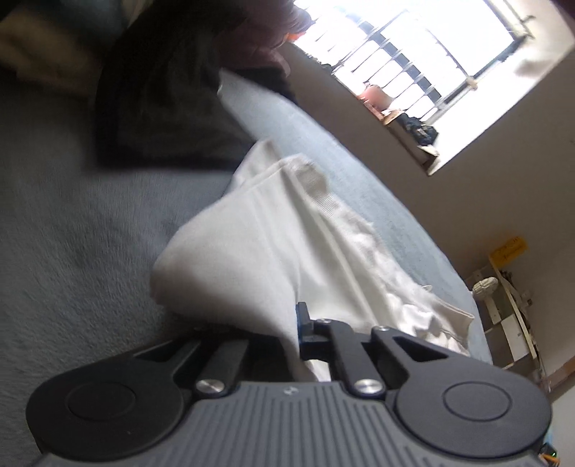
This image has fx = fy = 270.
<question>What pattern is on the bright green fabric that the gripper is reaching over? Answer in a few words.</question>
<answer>The fabric is white, not green.</answer>
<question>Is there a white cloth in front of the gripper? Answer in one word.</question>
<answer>Yes</answer>
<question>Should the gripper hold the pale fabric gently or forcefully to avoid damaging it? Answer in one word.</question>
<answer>Gently</answer>
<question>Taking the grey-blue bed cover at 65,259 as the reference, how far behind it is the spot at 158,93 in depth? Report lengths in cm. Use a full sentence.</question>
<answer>Behind the grey-blue bed cover at 65,259, at a greater camera distance, sits the spot at 158,93, by 11.3 cm.</answer>
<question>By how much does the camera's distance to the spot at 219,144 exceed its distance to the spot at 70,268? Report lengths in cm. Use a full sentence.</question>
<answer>The front-to-back separation from the spot at 70,268 back to the spot at 219,144 is 16.7 cm.</answer>
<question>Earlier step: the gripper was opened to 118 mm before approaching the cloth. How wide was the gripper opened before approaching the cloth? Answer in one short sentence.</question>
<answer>The gripper was opened to 118 mm.</answer>
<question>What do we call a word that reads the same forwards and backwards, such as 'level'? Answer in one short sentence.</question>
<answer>It is called a palindrome.</answer>
